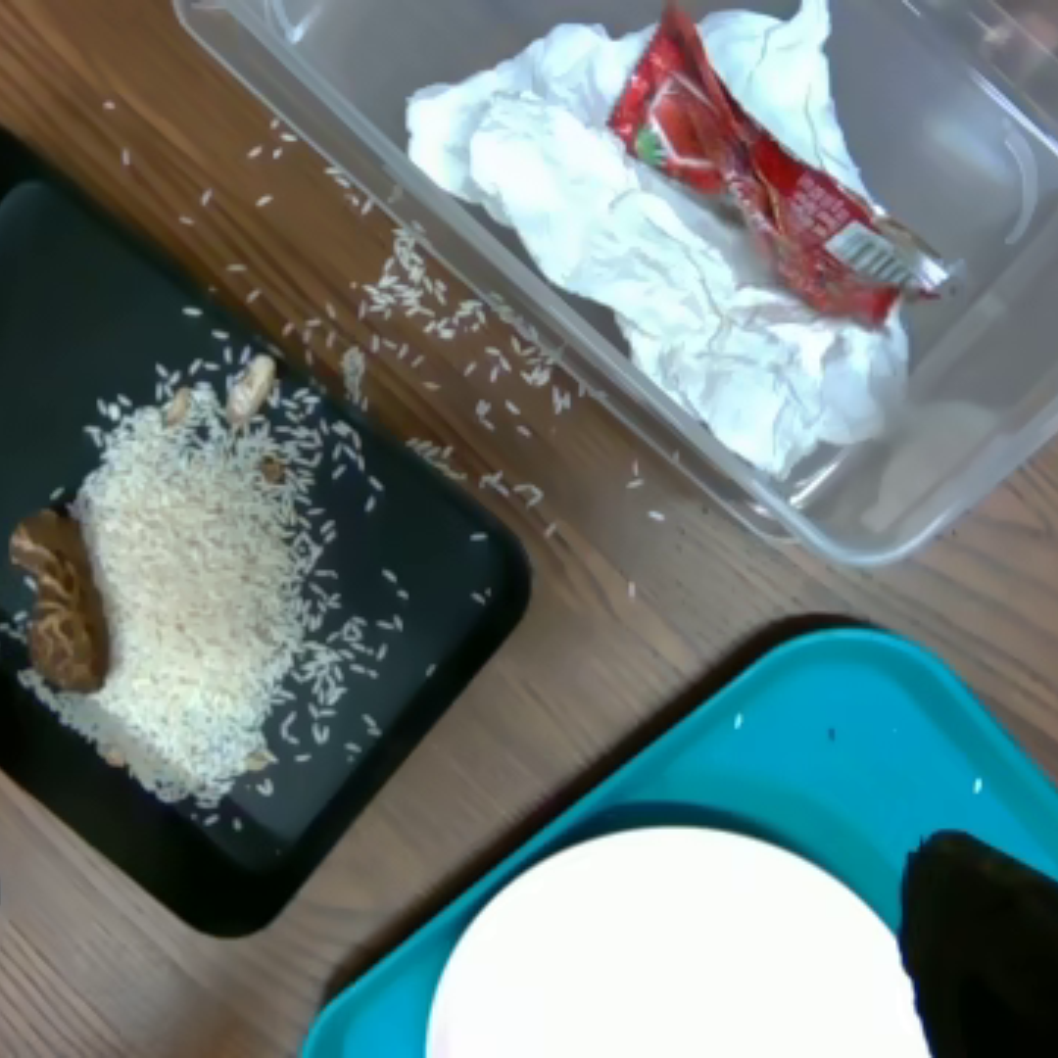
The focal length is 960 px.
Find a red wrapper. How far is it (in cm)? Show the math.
Location: (850, 260)
Endpoints: (639, 65), (892, 306)
Size in pixels = √((892 − 639)² + (306 − 65)²) = 349 px
Real size ≈ 11.6 cm
Depth = focal length × real size / size in pixels = 960 × 11.6 / 349 = 31.9 cm
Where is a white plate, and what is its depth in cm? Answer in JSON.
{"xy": [680, 944], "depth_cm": 36.1}
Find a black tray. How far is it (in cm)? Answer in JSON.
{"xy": [1, 318], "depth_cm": 37.5}
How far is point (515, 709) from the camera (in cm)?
36.8
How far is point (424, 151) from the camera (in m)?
0.34
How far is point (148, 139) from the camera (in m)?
0.37
